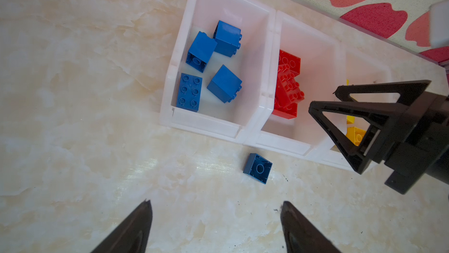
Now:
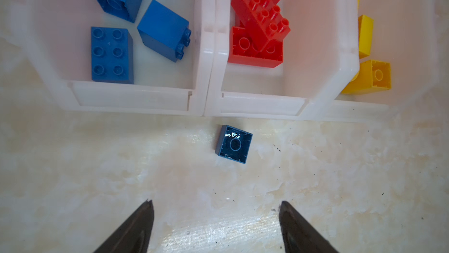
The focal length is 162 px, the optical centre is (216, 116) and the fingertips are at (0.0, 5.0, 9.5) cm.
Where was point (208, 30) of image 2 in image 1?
[263, 95]
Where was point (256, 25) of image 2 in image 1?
[282, 91]
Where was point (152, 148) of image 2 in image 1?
[200, 161]
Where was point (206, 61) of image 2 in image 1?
[258, 111]
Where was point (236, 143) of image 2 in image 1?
[260, 168]
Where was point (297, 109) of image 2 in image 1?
[304, 151]
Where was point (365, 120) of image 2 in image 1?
[349, 169]
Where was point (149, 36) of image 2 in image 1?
[217, 86]
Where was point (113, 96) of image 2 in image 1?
[194, 120]
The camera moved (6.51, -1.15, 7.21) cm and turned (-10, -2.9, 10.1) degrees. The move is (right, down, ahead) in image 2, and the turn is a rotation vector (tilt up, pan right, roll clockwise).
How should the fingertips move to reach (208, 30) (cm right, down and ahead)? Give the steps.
In image 1: (263, 95)
Lens distortion: small
With the camera's turn undone = (263, 95) rotated by (10, 2.9, -10.1) degrees = (267, 55)
Parallax in x = 267 - 208 = 59 px
Pixels from centre = 267 - 216 = 51 px
Depth = (focal length · move right - pixels from centre · move ahead) / parallax = (162 · 6.51 - 51 · 7.21) / 59 = (1054.62 - 367.71) / 59 = 686.91 / 59 = 11.6 cm
Right of the camera ≈ -0.6 cm
Down from the camera ≈ -5.8 cm
Offset = (right, down, depth) - fingertips = (-0.6, -5.8, 11.6) - (0.0, 5.0, 9.5) = (-0.6, -10.8, 2.1) cm
Between the fingers? no
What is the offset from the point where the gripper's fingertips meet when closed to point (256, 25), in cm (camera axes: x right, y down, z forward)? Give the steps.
In image 1: (282, 91)
Lens distortion: small
With the camera's turn undone = (282, 91) rotated by (10, 2.9, -10.1) degrees = (287, 47)
Parallax in x = 287 - 256 = 31 px
Pixels from centre = 287 - 216 = 71 px
Depth = (focal length · move right - pixels from centre · move ahead) / parallax = (162 · 6.51 - 71 · 7.21) / 31 = (1054.62 - 511.91) / 31 = 542.71 / 31 = 17.5 cm
Right of the camera ≈ 4.3 cm
Down from the camera ≈ -9.2 cm
Offset = (right, down, depth) - fingertips = (4.3, -9.2, 17.5) - (0.0, 5.0, 9.5) = (4.3, -14.2, 8.0) cm
Between the fingers? no
